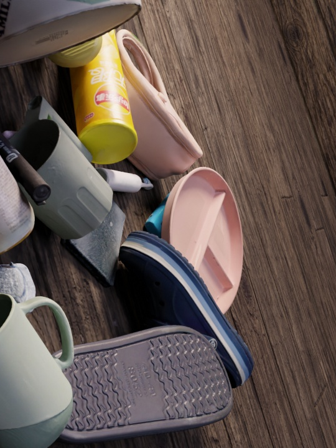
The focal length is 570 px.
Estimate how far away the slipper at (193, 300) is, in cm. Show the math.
Edges: (131, 232), (235, 387)
Real span across the view ≈ 23.6 cm
Span in pixels = √((235 − 131)² + (387 − 232)²) = 187 px
Distance = focal length × real span ÷ span in pixels = 570 × 23.6 ÷ 187 = 71.9 cm
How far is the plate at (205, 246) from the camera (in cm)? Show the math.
Edges: (197, 167), (225, 312)
Real span across the view ≈ 22.2 cm
Span in pixels = √((225 − 197)² + (312 − 167)²) = 148 px
Distance = focal length × real span ÷ span in pixels = 570 × 22.2 ÷ 148 = 85.5 cm
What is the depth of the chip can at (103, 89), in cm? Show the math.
Edges: (102, 35), (127, 157)
Real span across the view ≈ 15.7 cm
Span in pixels = √((127 − 102)² + (157 − 35)²) = 125 px
Distance = focal length × real span ÷ span in pixels = 570 × 15.7 ÷ 125 = 71.6 cm
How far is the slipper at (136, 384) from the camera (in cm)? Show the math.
Edges: (60, 435), (232, 407)
Real span across the view ≈ 18.5 cm
Span in pixels = √((232 − 60)² + (435 − 407)²) = 174 px
Distance = focal length × real span ÷ span in pixels = 570 × 18.5 ÷ 174 = 60.6 cm
